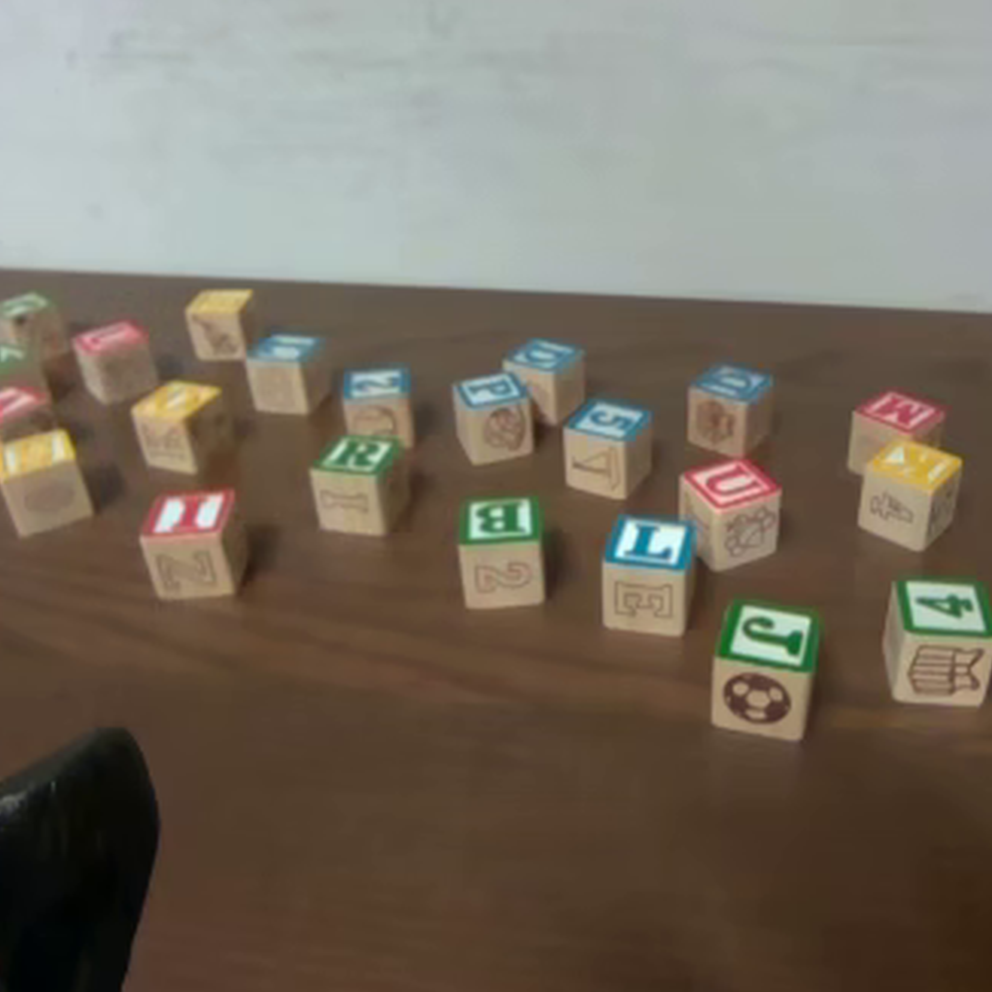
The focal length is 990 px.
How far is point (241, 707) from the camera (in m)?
0.331
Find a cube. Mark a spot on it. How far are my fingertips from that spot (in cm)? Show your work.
Where the fingertips would meet: at (623, 805), depth ~ 9.5 cm
Cube: at (768, 640), depth ~ 31.3 cm
Forward = object depth - fingertip depth = 31.3 - 9.5 = 21.8 cm
Right of the fingertips ~ 4.5 cm
Down from the fingertips ~ 2.8 cm
Straight-line distance = sqrt(forward**2 + right**2 + down**2) = sqrt(21.8**2 + 4.5**2 + 2.8**2) = 22.4 cm
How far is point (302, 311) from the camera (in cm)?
61.5
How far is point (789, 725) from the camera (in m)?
0.314
